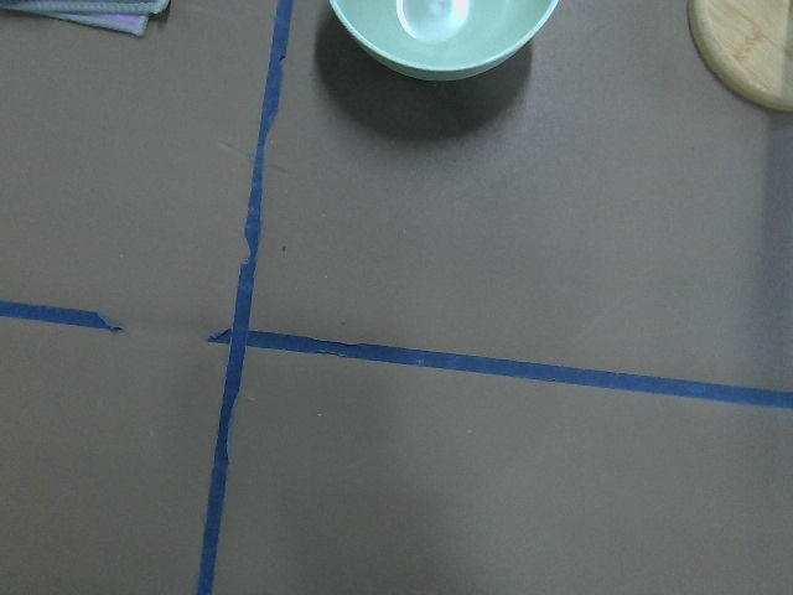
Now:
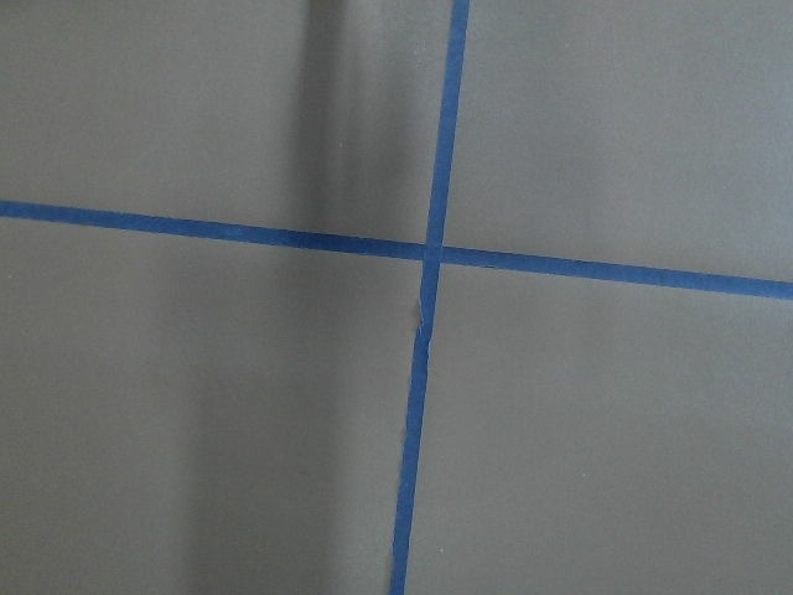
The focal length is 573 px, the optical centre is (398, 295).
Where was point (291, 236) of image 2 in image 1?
[757, 395]
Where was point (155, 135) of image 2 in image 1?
[619, 294]
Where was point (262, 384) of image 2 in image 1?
[728, 544]
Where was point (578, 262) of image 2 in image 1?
out of view
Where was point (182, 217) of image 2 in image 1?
[647, 375]
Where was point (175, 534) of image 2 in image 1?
out of view
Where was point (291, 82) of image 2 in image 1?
[754, 243]
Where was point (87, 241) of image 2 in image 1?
[551, 397]
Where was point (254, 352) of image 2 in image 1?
[720, 512]
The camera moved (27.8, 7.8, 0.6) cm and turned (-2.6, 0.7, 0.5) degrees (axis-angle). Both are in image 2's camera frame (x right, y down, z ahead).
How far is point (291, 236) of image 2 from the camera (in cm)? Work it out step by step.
In image 1: (757, 395)
Lens distortion: small
Without the rotation = (757, 395) rotated by (2.6, -0.7, -0.5) degrees = (746, 365)
Shift in x = 746 - 291 = 455 px
Pixels from centre = 746 - 398 = 348 px
Depth = (focal length * move right - pixels from centre * move ahead) / shift = (573 * 27.8 - 348 * 0.6) / 455 = (15929.4 - 208.8) / 455 = 15720.6 / 455 = 34.6 cm
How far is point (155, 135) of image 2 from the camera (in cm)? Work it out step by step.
In image 1: (619, 294)
Lens distortion: small
Without the rotation = (619, 294) rotated by (2.6, -0.7, -0.5) degrees = (611, 266)
Shift in x = 611 - 155 = 456 px
Pixels from centre = 611 - 398 = 213 px
Depth = (focal length * move right - pixels from centre * move ahead) / shift = (573 * 27.8 - 213 * 0.6) / 456 = (15929.4 - 127.8) / 456 = 15801.6 / 456 = 34.7 cm
